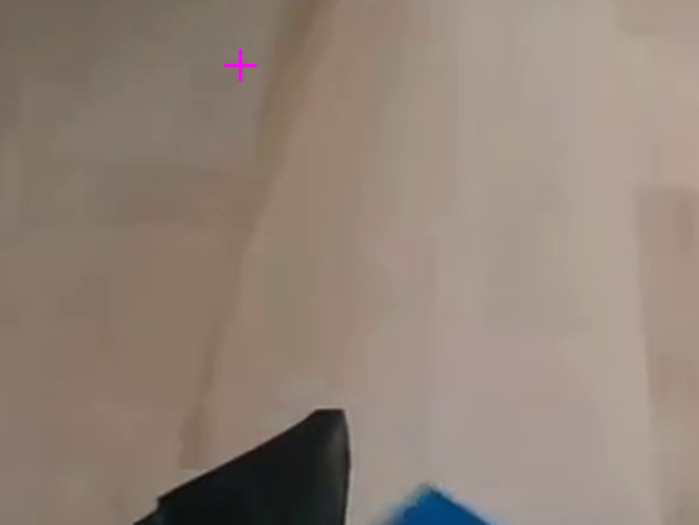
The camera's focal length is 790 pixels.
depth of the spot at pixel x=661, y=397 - 158 millimetres
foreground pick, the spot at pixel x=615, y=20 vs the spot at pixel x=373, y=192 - the spot at pixel x=373, y=192
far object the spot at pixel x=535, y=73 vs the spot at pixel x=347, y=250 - the spot at pixel x=535, y=73
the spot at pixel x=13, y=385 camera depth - 163 millimetres
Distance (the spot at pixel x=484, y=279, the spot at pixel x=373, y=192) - 35 millimetres
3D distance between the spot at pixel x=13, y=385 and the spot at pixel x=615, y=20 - 183 millimetres
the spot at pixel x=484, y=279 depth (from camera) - 175 millimetres
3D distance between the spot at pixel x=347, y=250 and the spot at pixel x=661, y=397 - 76 millimetres
